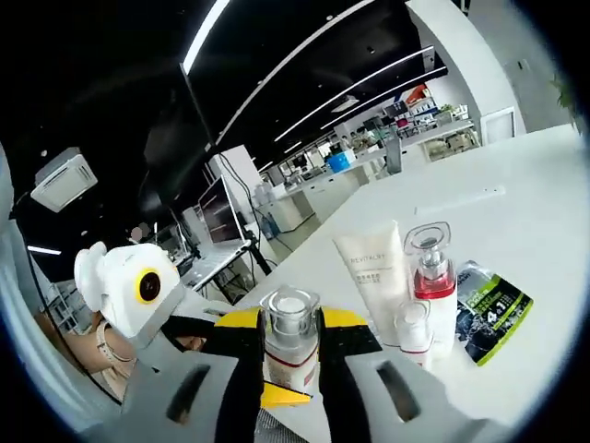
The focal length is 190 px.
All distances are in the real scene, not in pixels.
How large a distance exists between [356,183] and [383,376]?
290.3 centimetres

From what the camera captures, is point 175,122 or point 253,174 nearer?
point 175,122

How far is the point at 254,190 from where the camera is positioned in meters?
4.069

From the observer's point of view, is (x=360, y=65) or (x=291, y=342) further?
(x=360, y=65)

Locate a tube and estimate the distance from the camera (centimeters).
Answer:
(372, 273), 14.9 centimeters

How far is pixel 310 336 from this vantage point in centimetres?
10.0

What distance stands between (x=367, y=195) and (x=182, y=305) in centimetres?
93.1

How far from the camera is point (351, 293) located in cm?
34.8

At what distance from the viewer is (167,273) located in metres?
0.126

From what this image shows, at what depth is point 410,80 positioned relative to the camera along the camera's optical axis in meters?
3.582

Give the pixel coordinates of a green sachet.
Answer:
(486, 309)

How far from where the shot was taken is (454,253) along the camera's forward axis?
0.862 ft

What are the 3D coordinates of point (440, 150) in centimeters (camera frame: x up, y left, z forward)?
(143.4, -299.8, 292.1)

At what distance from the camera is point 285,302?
0.106m

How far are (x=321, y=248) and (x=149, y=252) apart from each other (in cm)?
55.6

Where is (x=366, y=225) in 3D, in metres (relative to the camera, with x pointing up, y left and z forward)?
(-0.014, -0.240, 0.603)

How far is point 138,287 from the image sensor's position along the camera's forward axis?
94 mm

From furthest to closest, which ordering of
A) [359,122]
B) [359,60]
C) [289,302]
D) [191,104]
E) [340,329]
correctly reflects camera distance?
[359,122] → [359,60] → [191,104] → [289,302] → [340,329]

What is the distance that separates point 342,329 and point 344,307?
11.00 inches
